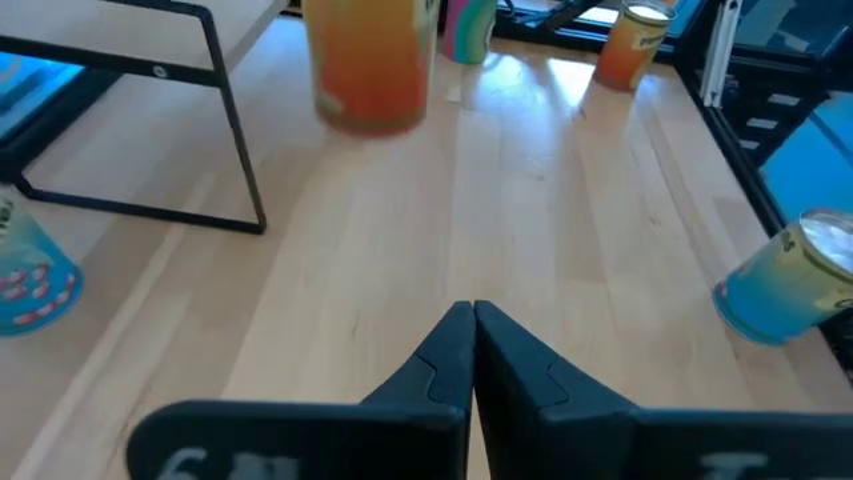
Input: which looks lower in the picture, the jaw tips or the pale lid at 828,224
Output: the jaw tips
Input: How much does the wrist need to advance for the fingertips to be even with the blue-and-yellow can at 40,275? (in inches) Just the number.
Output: 6.1
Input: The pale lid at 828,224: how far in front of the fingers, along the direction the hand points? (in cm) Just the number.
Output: 19.7
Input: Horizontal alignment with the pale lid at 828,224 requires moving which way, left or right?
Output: right
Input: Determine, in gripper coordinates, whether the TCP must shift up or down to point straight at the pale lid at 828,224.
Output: down
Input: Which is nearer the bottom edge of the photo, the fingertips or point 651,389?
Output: point 651,389
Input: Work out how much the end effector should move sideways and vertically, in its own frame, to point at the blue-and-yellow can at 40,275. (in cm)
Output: 26.3 left and 5.8 down
